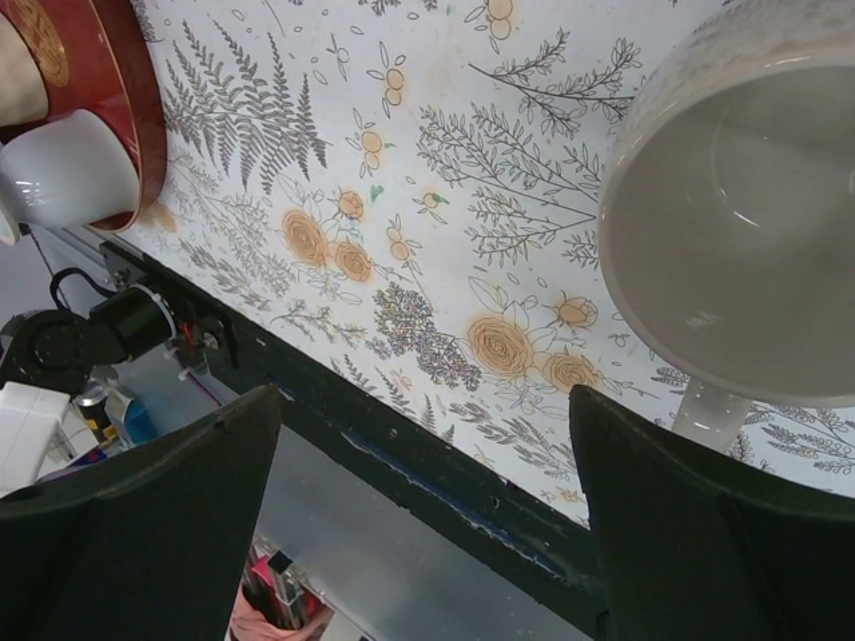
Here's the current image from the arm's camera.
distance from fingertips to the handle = 8.1 cm.
